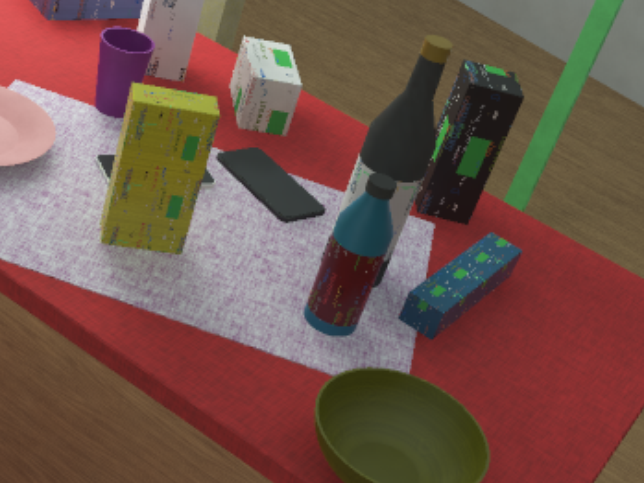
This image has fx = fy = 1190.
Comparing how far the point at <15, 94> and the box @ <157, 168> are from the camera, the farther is the point at <15, 94>.
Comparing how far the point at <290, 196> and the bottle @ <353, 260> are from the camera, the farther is the point at <290, 196>.
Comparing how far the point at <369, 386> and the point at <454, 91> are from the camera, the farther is the point at <454, 91>.
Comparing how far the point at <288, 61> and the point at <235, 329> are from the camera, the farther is the point at <288, 61>.
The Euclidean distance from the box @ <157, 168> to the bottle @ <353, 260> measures 0.23 m.
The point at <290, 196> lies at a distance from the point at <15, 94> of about 0.37 m.
